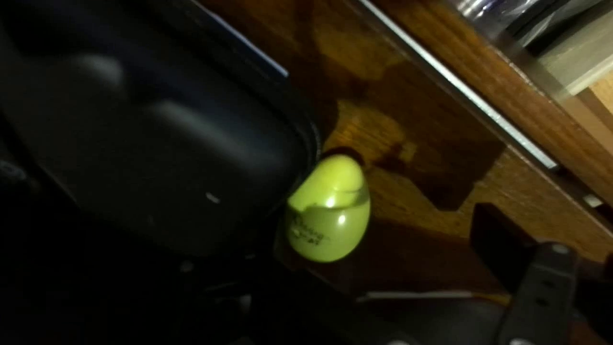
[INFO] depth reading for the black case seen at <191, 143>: 83 mm
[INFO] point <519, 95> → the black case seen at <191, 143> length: 128 mm
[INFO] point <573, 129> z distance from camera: 146 mm
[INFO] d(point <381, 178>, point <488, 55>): 65 mm
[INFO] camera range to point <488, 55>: 132 mm
